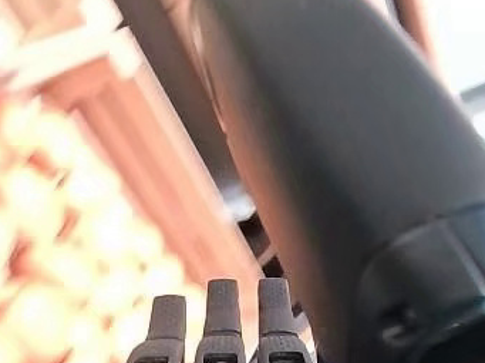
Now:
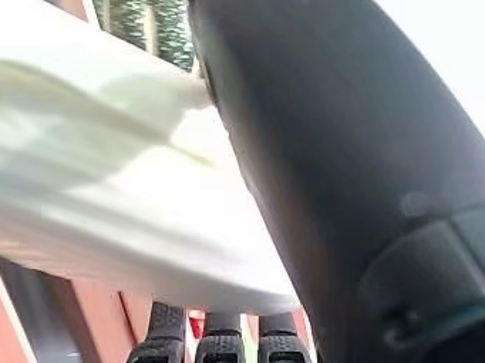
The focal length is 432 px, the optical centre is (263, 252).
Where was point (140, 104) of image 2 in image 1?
out of view
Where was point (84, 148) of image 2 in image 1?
out of view
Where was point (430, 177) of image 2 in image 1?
moved
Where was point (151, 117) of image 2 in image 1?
out of view
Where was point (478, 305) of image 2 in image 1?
on the gripper
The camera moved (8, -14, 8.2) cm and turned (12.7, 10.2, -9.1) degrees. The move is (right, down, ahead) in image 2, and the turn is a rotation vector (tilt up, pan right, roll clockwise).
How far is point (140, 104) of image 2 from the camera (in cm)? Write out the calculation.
In image 1: out of view, so can't triangulate
Depth: about 10.1 cm
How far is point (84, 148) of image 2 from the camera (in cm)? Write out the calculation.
In image 1: out of view, so can't triangulate
Depth: about 10.1 cm
